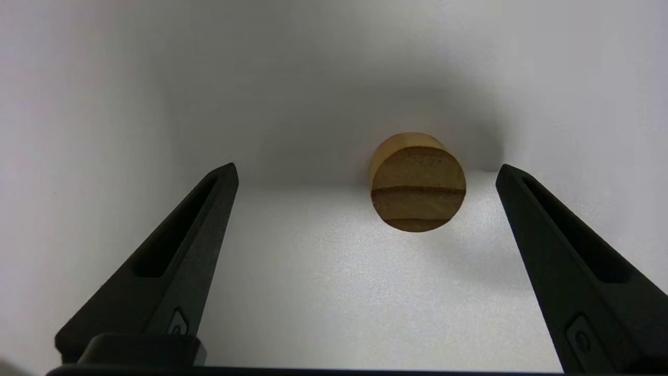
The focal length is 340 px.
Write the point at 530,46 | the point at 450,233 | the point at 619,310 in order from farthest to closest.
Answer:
1. the point at 450,233
2. the point at 530,46
3. the point at 619,310

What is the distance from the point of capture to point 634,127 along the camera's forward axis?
138 millimetres

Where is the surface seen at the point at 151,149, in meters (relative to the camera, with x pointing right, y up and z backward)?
(-0.079, 0.018, -0.144)

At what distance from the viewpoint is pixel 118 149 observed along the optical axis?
0.14 metres

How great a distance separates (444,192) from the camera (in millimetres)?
116

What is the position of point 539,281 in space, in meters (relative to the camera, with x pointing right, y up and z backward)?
(0.059, -0.026, -0.099)

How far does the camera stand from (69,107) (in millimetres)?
138

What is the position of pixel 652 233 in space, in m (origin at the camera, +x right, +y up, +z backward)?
(0.144, -0.019, -0.153)

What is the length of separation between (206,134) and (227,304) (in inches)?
3.30

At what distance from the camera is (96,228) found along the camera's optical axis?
0.510 feet

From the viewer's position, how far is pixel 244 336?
17.5 cm

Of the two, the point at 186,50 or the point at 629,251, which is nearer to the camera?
the point at 186,50

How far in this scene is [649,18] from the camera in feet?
0.41

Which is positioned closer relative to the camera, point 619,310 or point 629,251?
point 619,310

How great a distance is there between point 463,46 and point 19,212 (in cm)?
20.5

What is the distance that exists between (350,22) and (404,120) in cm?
4.3

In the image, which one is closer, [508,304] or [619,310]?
[619,310]

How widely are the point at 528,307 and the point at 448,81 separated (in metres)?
0.12

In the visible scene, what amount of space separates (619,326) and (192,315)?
0.317 feet

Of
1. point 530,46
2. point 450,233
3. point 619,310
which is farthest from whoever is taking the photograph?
point 450,233

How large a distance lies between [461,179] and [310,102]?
2.56 inches

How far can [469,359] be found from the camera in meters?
0.18

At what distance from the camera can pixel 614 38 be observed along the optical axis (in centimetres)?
12.7
